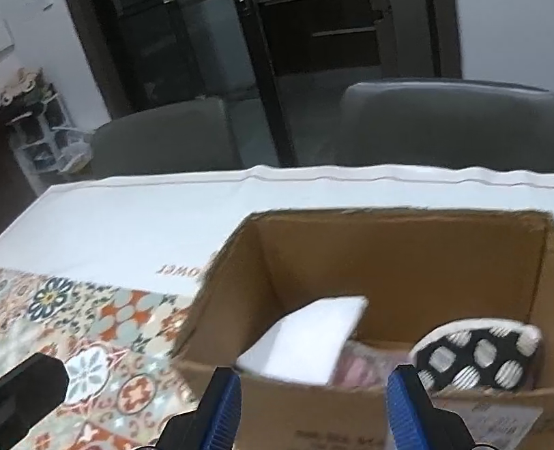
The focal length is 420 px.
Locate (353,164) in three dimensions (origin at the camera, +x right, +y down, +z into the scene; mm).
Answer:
(121, -98, 662)

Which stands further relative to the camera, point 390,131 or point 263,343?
point 390,131

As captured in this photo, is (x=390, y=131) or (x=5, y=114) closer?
(x=390, y=131)

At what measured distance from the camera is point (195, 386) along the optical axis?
22.3cm

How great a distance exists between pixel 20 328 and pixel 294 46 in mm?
3203

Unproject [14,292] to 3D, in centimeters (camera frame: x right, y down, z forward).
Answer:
(-46.2, 10.5, 62.7)

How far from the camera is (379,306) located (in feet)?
1.107

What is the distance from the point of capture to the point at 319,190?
60.9 centimetres

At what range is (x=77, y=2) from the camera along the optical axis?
1.526 m

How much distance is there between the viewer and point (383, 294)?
0.328 metres

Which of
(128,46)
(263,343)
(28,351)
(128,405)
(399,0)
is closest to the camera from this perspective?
(263,343)

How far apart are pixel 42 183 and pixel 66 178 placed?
0.245m

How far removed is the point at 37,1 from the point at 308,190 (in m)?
1.852

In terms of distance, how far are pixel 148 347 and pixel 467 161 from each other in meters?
0.504

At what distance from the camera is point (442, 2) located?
3.546 ft

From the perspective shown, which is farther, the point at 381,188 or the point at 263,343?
the point at 381,188

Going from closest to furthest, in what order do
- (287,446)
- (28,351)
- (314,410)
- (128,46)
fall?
(314,410), (287,446), (28,351), (128,46)

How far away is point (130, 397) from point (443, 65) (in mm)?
1270

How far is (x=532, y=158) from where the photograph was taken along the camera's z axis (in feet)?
1.718

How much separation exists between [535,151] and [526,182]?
6.0 centimetres

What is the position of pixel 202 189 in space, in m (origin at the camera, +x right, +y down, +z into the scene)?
(-0.126, -0.061, 0.708)

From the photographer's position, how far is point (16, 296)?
61.5 cm

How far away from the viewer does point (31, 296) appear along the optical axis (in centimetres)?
59.8
